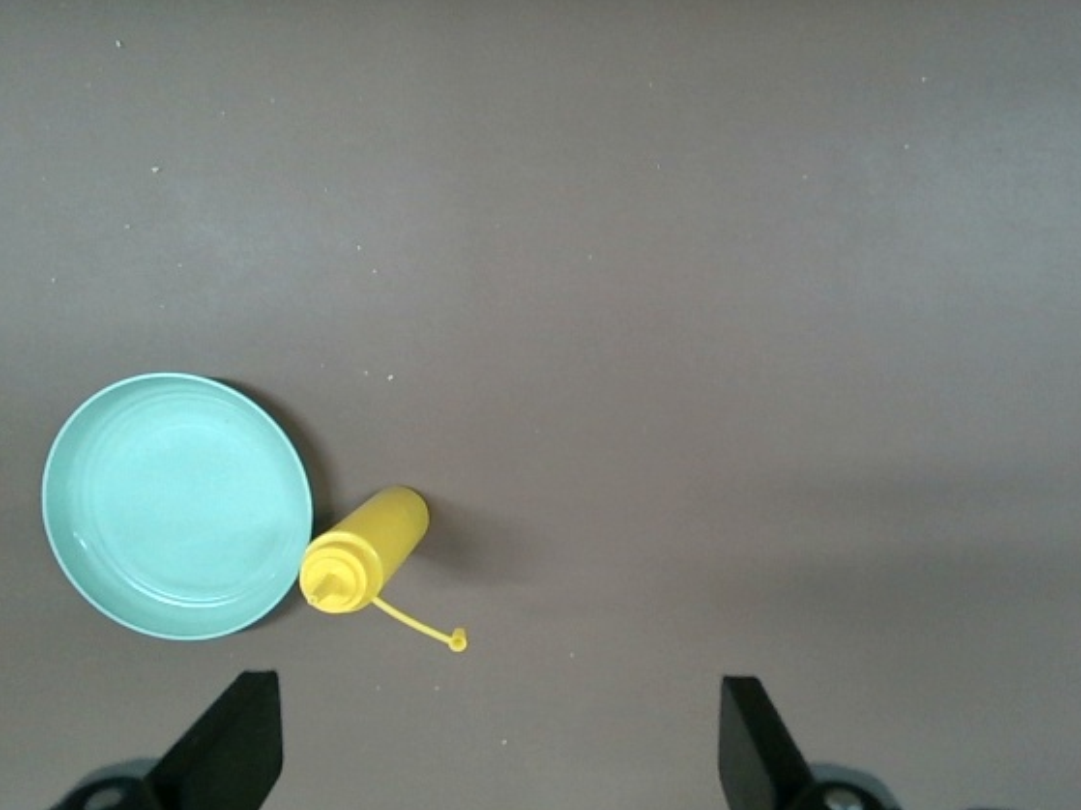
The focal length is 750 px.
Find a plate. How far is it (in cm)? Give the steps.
Pixel: (176, 499)
Edges: (43, 506), (310, 506)
Apparent size = 310 − 43 = 267 px
Real size ≈ 19.6 cm
Distance from the camera = focal length × real size ÷ apparent size = 750 × 19.6 ÷ 267 = 55.1 cm
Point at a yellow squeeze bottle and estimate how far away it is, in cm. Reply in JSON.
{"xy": [356, 553], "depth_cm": 41.3}
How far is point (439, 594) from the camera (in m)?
0.566
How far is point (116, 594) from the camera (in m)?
0.557
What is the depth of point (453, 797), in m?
0.589
